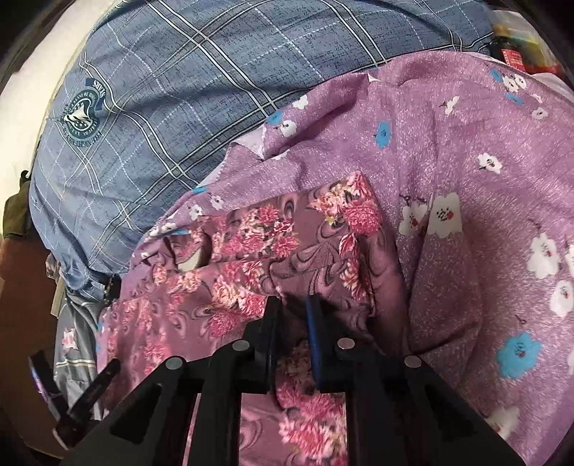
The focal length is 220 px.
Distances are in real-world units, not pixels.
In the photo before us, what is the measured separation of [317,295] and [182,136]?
0.274 meters

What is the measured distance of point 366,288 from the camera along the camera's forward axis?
103 mm

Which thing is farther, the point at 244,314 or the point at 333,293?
the point at 244,314

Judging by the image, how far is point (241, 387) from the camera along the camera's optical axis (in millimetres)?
65

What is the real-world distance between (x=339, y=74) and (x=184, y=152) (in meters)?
0.227

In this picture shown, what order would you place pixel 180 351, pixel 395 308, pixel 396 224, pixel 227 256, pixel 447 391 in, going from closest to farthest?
pixel 447 391
pixel 395 308
pixel 396 224
pixel 180 351
pixel 227 256

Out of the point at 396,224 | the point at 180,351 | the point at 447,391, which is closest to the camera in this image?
the point at 447,391

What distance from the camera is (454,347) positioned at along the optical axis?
0.223ft

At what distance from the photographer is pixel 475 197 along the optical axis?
0.291ft

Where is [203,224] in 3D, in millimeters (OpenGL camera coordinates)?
(-99, 23, -236)

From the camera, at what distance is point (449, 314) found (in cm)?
7.7

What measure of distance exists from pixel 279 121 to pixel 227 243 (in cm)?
13.2

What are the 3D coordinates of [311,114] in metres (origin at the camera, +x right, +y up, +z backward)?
(0.020, 0.127, -0.189)

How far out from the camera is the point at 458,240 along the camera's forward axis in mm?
86

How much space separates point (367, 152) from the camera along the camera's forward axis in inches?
6.66

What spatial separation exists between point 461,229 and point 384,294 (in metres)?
0.053

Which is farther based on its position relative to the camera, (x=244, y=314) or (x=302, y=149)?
(x=302, y=149)

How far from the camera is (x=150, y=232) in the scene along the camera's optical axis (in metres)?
0.279

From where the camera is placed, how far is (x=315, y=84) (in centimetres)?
20.7

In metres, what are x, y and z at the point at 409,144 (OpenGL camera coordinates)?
(0.079, 0.066, -0.121)

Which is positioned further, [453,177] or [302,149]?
[302,149]

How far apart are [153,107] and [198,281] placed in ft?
0.824

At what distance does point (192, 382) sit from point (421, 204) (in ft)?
0.463
